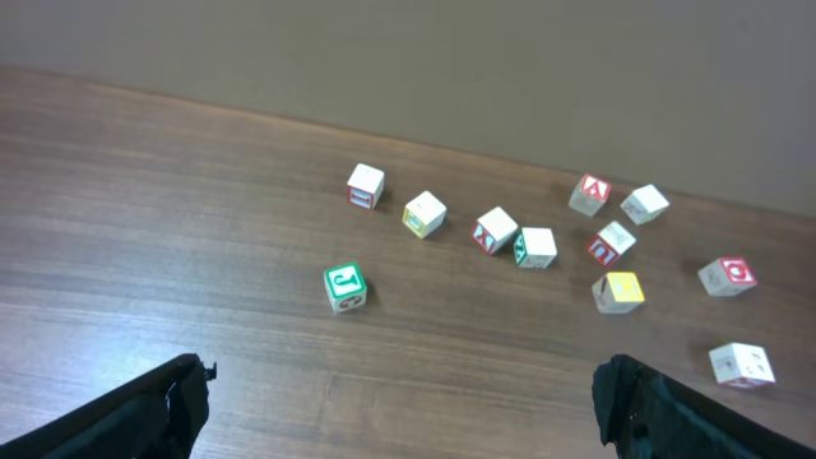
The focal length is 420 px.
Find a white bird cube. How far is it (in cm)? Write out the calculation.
Pixel: (741, 364)
Edge pixels: (737, 343), (745, 387)
Apparent size = √((745 - 737)² + (387 - 343)²) = 45 px
Real size ≈ 3.9 cm
Distance from the camera = focal length × real size / apparent size = 420 × 3.9 / 45 = 36.4 cm
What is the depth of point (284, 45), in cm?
41.9
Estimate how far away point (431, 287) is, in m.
0.396
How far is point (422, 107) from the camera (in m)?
0.458
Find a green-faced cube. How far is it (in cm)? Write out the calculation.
Pixel: (347, 288)
Edge pixels: (338, 265), (353, 307)
Apparent size = √((353 - 338)² + (307 - 265)²) = 45 px
Real size ≈ 4.0 cm
Distance from the camera = focal length × real size / apparent size = 420 × 4.0 / 45 = 37.3 cm
